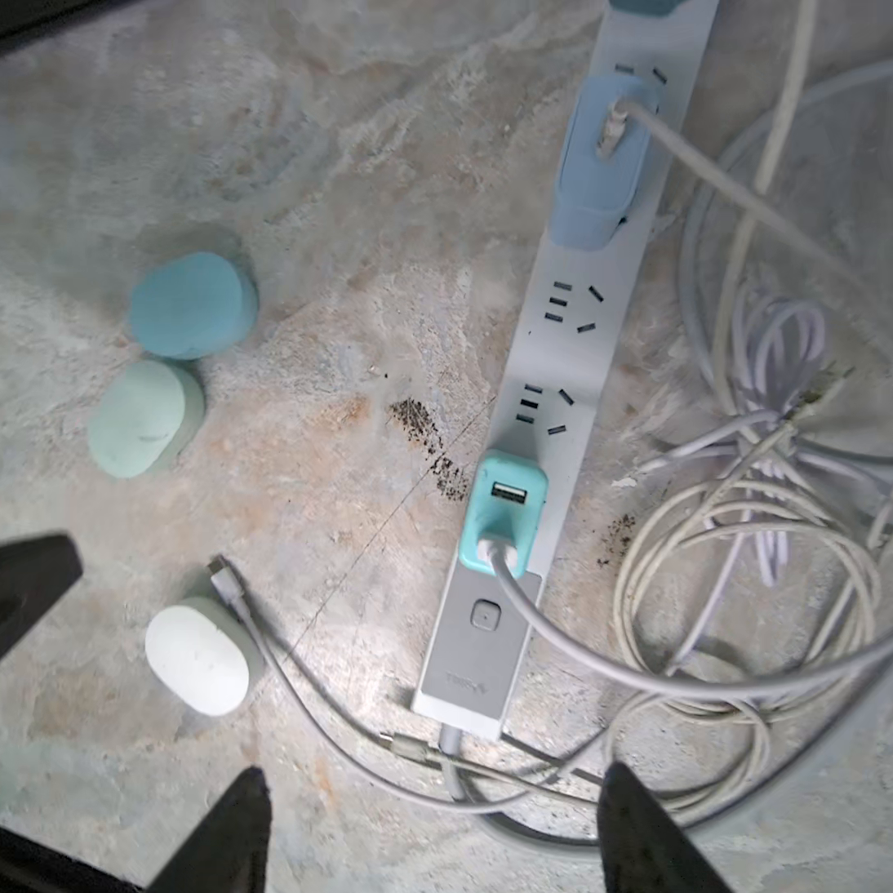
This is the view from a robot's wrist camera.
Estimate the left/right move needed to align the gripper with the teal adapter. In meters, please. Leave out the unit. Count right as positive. 0.032
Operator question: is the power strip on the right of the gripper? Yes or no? yes
